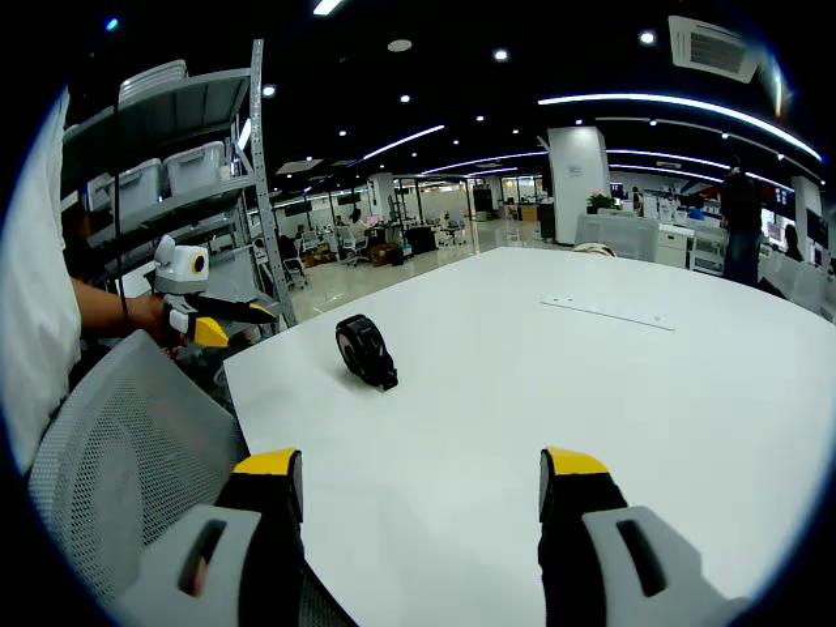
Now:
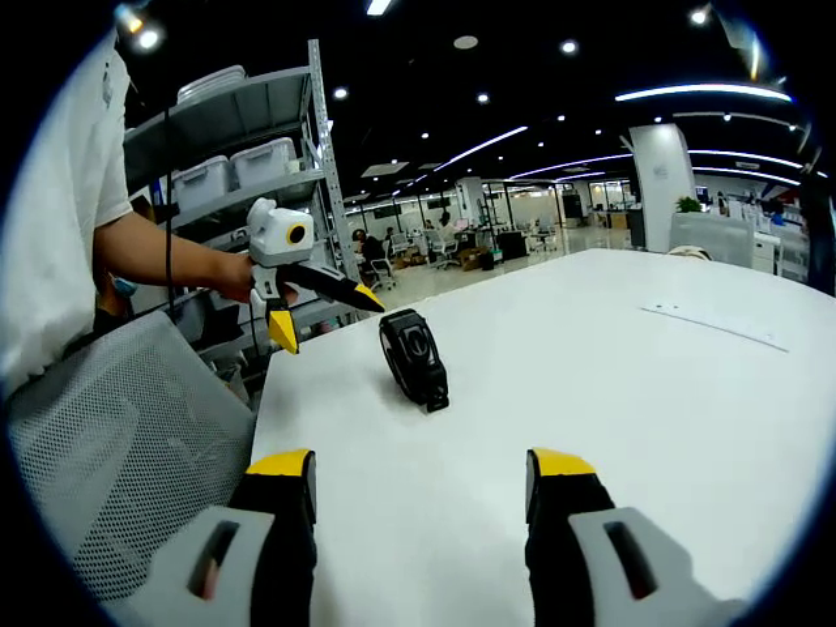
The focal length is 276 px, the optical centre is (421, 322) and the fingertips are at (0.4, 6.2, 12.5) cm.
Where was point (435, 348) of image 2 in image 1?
[383, 342]
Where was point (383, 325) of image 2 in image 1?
[341, 328]
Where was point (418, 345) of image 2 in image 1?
[373, 341]
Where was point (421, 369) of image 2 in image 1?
[375, 359]
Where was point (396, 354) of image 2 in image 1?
[355, 350]
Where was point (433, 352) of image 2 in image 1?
[382, 345]
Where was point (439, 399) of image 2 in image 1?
[391, 380]
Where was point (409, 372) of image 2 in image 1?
[366, 363]
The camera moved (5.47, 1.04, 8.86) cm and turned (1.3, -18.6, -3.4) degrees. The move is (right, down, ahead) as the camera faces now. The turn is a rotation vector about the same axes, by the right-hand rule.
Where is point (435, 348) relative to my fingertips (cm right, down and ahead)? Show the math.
Match in image 1: (383, 342)
Lens distortion: small
Corrected for the turn = (383, 342) rotated by (-1.3, 18.6, 3.4) degrees = (472, 349)
Disparity in x = 472 - 435 = 37 px
Pixels from centre = 472 - 421 = 51 px
Depth = (focal length * move right - pixels from centre * move ahead) / disparity = (276 * 5.47 - 51 * 8.86) / 37 = (1509.72 - 451.86) / 37 = 1057.86 / 37 = 28.6 cm
Right of the camera = (x - centre x) * depth / focal length = (435 - 421) * 28.6 / 276 = 1.5 cm
Down from the camera = (y - centre y) * depth / focal length = (348 - 322) * 28.6 / 276 = 2.7 cm
Offset = (right, down, depth) - fingertips = (1.5, 2.7, 28.6) - (0.4, 6.2, 12.5) = (1.1, -3.5, 16.1) cm
Between the fingers? no
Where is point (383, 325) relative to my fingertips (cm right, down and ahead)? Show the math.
Match in image 1: (341, 328)
Lens distortion: small
Corrected for the turn = (341, 328) rotated by (-1.3, 18.6, 3.4) degrees = (432, 332)
Disparity in x = 432 - 383 = 49 px
Pixels from centre = 432 - 421 = 11 px
Depth = (focal length * move right - pixels from centre * move ahead) / disparity = (276 * 5.47 - 11 * 8.86) / 49 = (1509.72 - 97.46) / 49 = 1412.26 / 49 = 28.8 cm
Right of the camera = (x - centre x) * depth / focal length = (383 - 421) * 28.8 / 276 = -4.0 cm
Down from the camera = (y - centre y) * depth / focal length = (325 - 322) * 28.8 / 276 = 0.3 cm
Offset = (right, down, depth) - fingertips = (-4.0, 0.3, 28.8) - (0.4, 6.2, 12.5) = (-4.4, -5.9, 16.3) cm
Between the fingers? no
